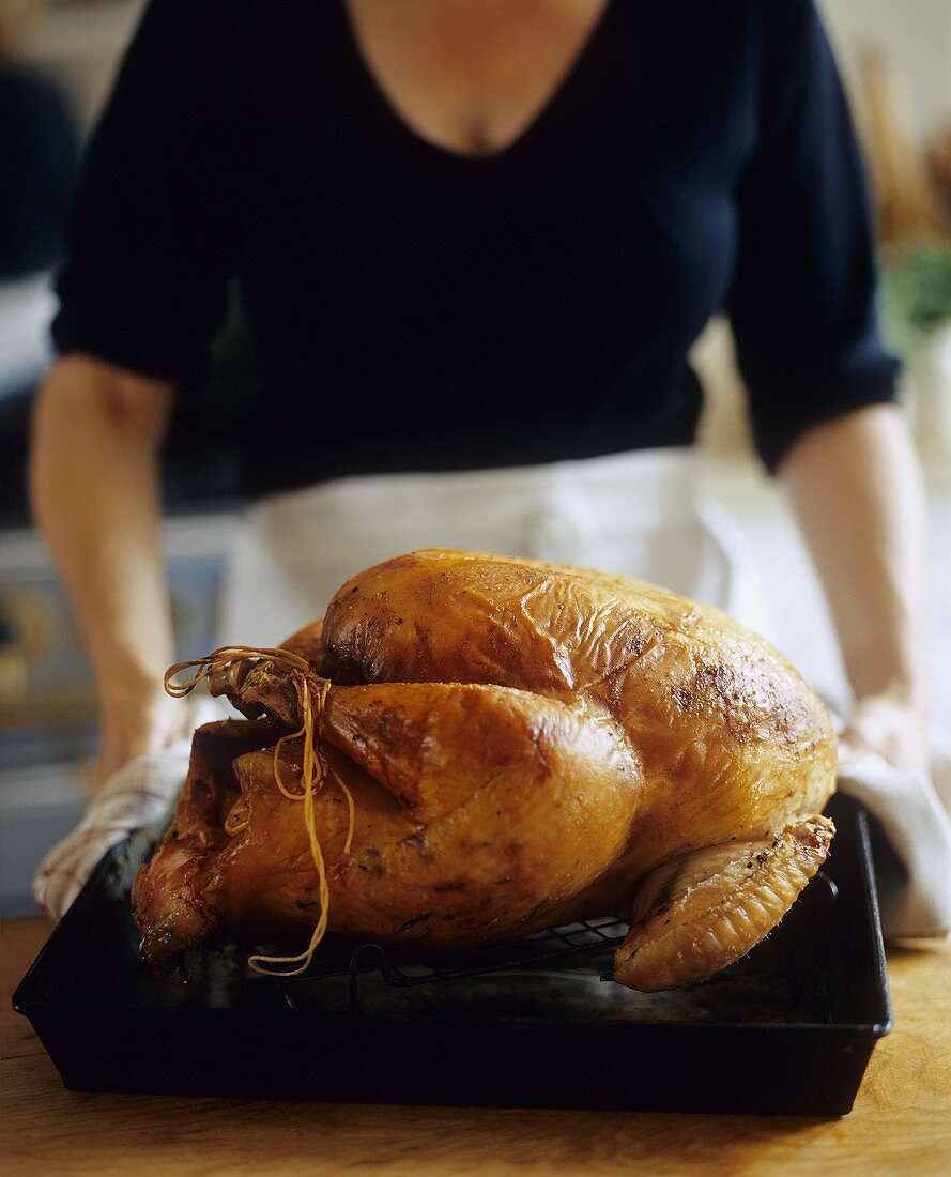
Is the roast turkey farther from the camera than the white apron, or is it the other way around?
the white apron
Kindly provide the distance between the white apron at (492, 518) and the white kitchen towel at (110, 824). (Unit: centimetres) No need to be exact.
43 cm
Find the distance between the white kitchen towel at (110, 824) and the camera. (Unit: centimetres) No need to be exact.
94 cm
